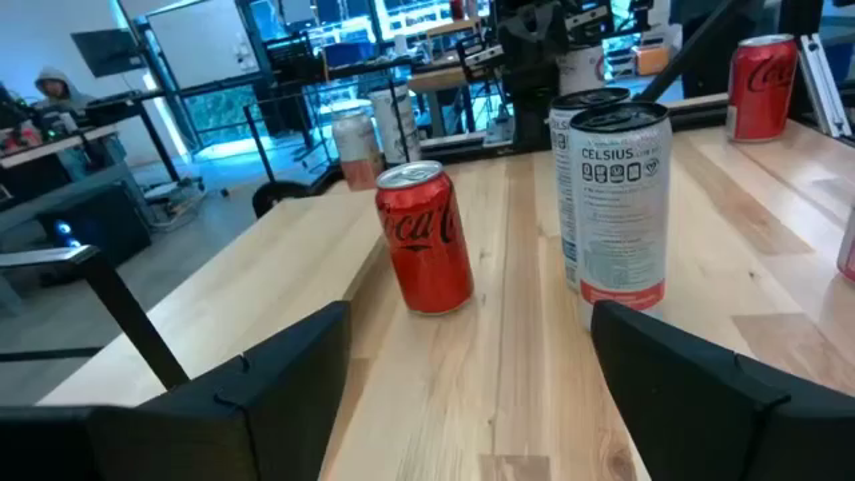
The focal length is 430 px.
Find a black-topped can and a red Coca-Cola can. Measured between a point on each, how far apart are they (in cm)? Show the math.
Black-topped can: pixel (621, 131), depth ≈ 23.8 cm
Red Coca-Cola can: pixel (417, 201), depth ≈ 33.8 cm
Offset across the image ≈ 11.9 cm
Depth offset = 33.8 - 23.8 = 10.0 cm
Total distance = √(offset across the image² + depth offset²) = √(11.9² + 10.0²) = 15.5 cm
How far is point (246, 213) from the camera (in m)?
3.188
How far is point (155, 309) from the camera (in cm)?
40.3
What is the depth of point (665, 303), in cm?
35.4
